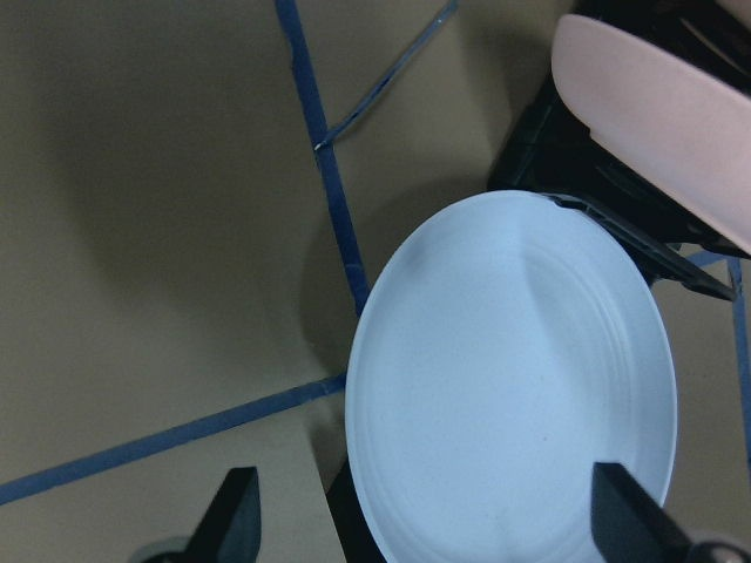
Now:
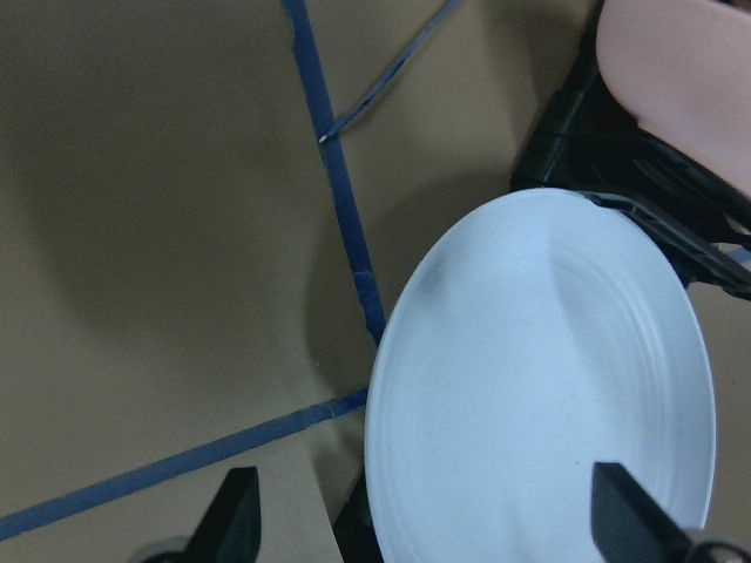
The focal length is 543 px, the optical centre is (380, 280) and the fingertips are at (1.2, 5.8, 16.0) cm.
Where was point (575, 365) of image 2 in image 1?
[544, 351]
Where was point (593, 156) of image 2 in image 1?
[560, 162]
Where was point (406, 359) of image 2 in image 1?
[384, 341]
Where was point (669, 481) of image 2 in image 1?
[633, 462]
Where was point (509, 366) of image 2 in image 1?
[483, 350]
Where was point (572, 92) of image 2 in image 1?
[542, 106]
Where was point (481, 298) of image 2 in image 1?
[457, 287]
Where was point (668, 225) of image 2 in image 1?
[617, 224]
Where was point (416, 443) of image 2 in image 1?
[397, 414]
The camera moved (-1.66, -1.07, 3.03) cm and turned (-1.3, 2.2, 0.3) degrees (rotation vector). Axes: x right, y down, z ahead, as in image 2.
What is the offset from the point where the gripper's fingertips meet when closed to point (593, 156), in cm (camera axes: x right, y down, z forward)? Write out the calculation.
Same point in image 1: (560, 162)
Lens distortion: small
Corrected for the turn = (560, 162) rotated by (1.3, -2.2, -0.3) degrees = (537, 150)
Parallax in x = 537 - 593 = -56 px
Pixels from centre = 537 - 380 = 157 px
Depth = (focal length * move right - pixels from centre * move ahead) / parallax = (543 * (-1.66) - 157 * 3.03) / (-56) = (-901.38 - 475.71) / (-56) = -1377.09 / (-56) = 24.6 cm
Right of the camera = (x - centre x) * depth / focal length = (593 - 380) * 24.6 / 543 = 9.6 cm
Down from the camera = (y - centre y) * depth / focal length = (156 - 280) * 24.6 / 543 = -5.6 cm
From the fingertips = (right, down, depth) - fingertips = (9.6, -5.6, 24.6) - (1.2, 5.8, 16.0) = (8.4, -11.4, 8.6) cm
Between the fingers? no
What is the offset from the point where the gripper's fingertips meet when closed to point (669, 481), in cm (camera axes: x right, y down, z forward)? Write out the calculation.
Same point in image 1: (633, 462)
Lens distortion: small
Corrected for the turn = (633, 462) rotated by (1.3, -2.2, -0.3) degrees = (607, 444)
Parallax in x = 607 - 669 = -62 px
Pixels from centre = 607 - 380 = 227 px
Depth = (focal length * move right - pixels from centre * move ahead) / parallax = (543 * (-1.66) - 227 * 3.03) / (-62) = (-901.38 - 687.81) / (-62) = -1589.19 / (-62) = 25.6 cm
Right of the camera = (x - centre x) * depth / focal length = (669 - 380) * 25.6 / 543 = 13.6 cm
Down from the camera = (y - centre y) * depth / focal length = (481 - 280) * 25.6 / 543 = 9.5 cm
From the fingertips = (right, down, depth) - fingertips = (13.6, 9.5, 25.6) - (1.2, 5.8, 16.0) = (12.4, 3.7, 9.6) cm
Between the fingers? no
